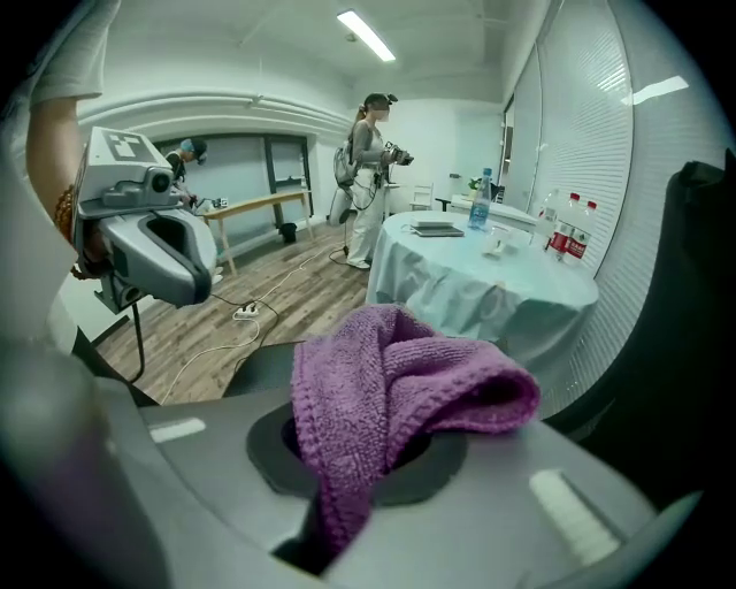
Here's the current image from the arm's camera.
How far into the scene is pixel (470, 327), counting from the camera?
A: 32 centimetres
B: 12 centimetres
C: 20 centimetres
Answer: A
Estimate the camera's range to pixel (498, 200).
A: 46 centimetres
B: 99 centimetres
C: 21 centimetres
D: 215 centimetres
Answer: D
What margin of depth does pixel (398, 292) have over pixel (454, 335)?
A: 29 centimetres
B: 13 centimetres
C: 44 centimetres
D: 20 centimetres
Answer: D
